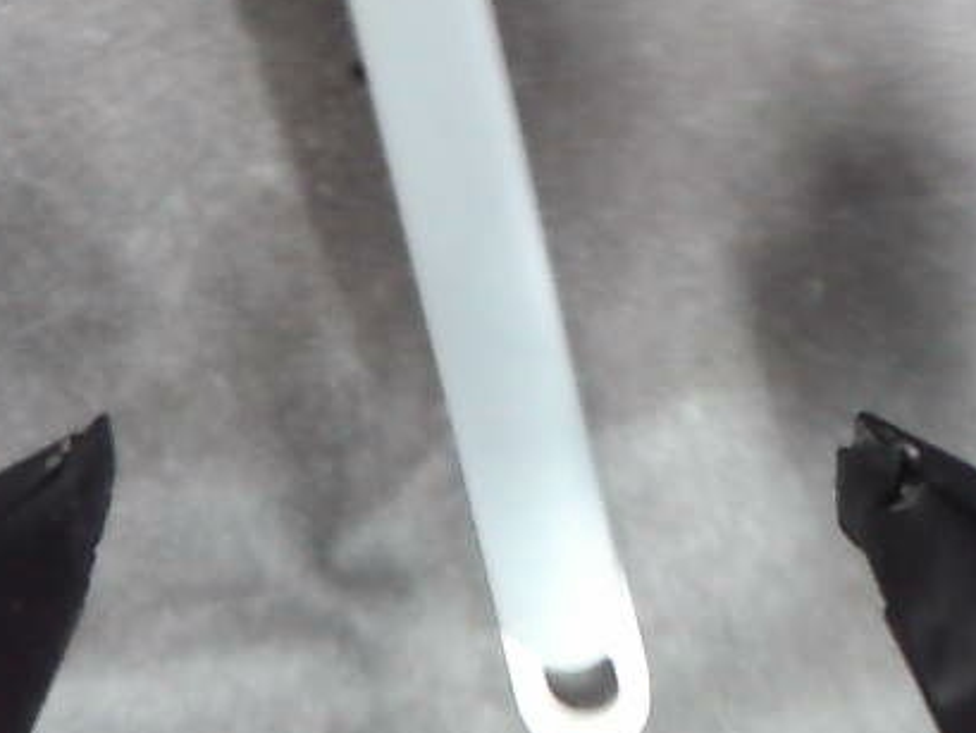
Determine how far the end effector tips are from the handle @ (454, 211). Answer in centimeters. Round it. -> ~3 centimeters
